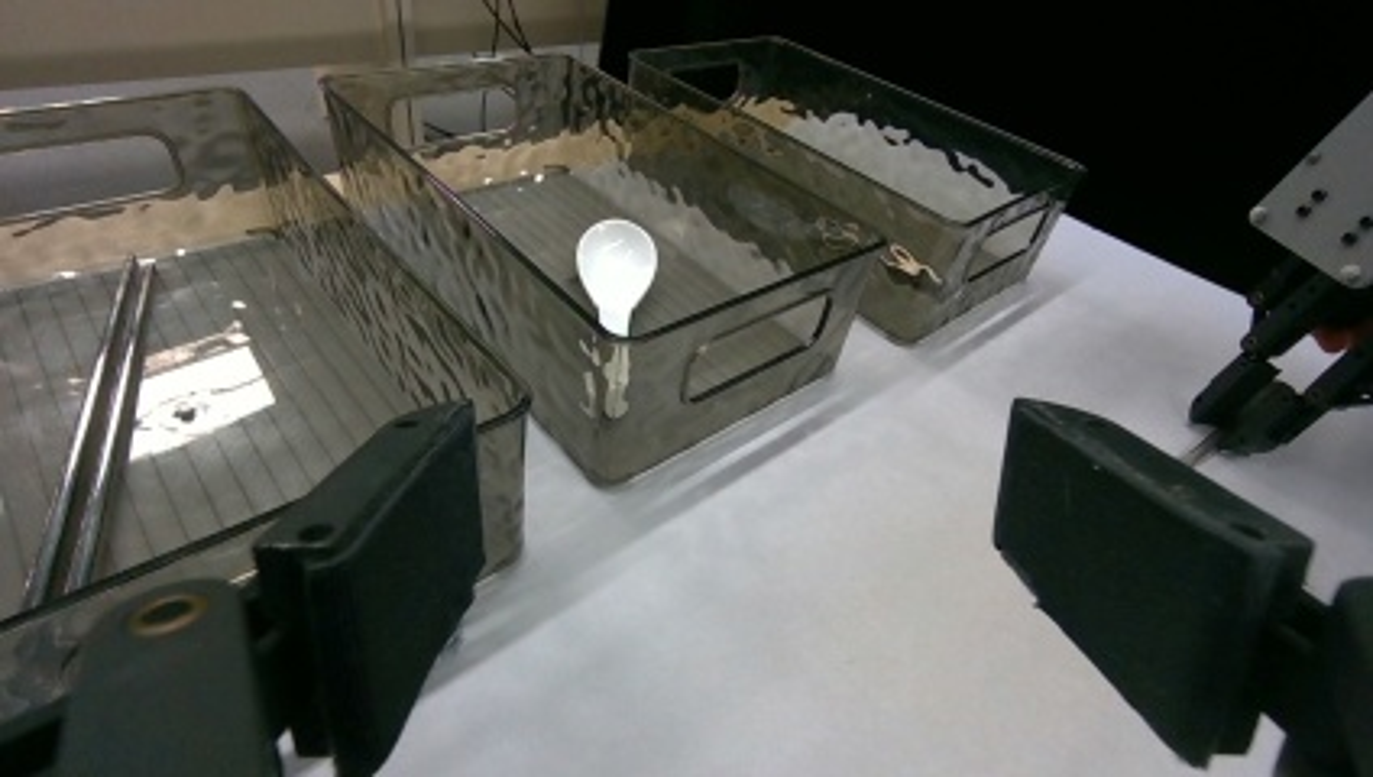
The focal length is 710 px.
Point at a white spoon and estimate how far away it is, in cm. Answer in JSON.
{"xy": [616, 270], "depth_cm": 37.0}
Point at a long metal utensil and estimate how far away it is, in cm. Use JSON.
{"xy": [98, 438], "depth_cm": 25.8}
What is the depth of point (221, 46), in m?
1.260
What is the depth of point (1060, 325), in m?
0.428
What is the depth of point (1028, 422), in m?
0.087
